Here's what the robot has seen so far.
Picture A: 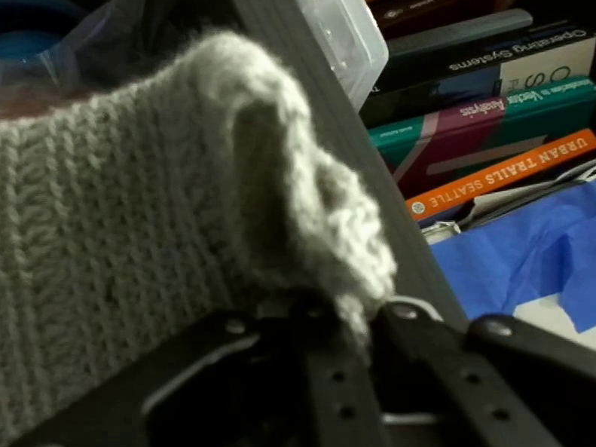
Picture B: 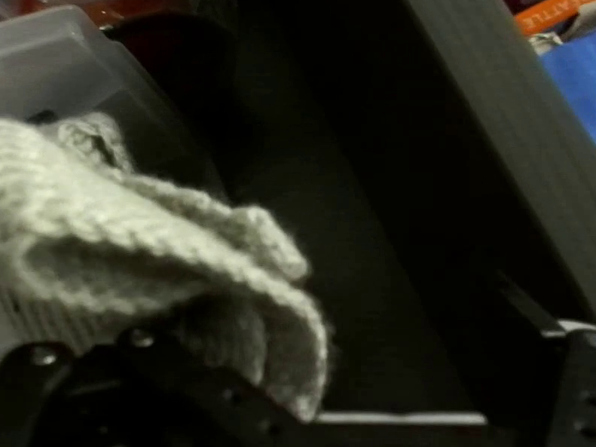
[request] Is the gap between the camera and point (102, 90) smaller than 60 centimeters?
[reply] yep
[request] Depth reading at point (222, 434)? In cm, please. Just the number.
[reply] 8.1
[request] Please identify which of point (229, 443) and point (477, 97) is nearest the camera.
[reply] point (229, 443)
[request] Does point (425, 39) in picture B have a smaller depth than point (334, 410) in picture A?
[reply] nope
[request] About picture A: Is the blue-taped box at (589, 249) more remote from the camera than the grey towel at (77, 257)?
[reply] yep
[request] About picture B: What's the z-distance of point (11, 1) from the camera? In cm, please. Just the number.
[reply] 29.7
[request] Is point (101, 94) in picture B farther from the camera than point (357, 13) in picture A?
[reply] yep
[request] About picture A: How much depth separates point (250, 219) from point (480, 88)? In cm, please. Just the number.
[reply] 28.0
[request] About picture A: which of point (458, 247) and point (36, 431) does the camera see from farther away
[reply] point (458, 247)
